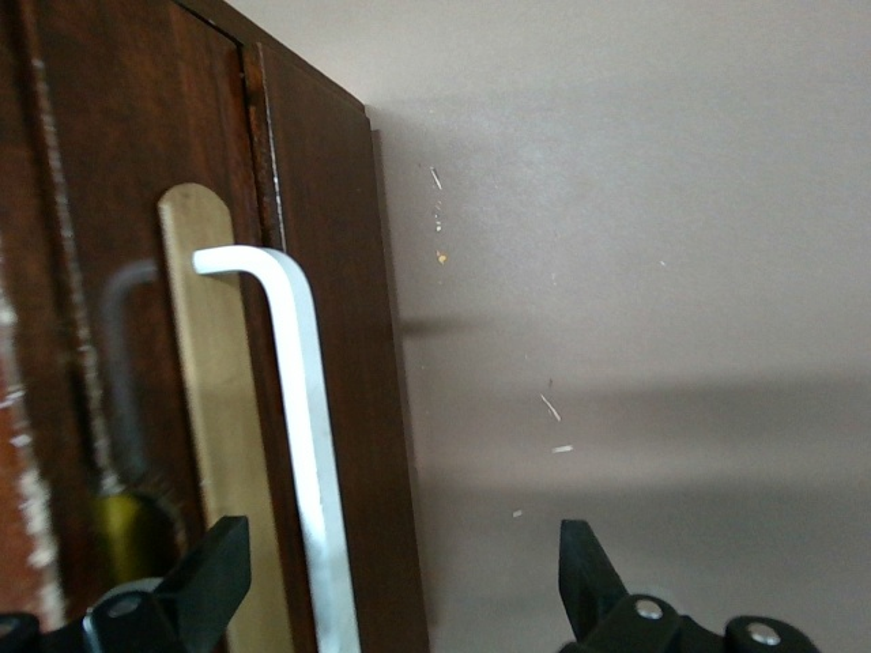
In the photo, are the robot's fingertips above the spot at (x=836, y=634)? yes
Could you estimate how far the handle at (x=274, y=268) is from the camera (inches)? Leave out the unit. 6.0
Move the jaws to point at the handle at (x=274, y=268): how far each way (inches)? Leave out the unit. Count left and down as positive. [1.5, -3.2]
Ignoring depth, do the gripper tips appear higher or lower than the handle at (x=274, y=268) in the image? lower
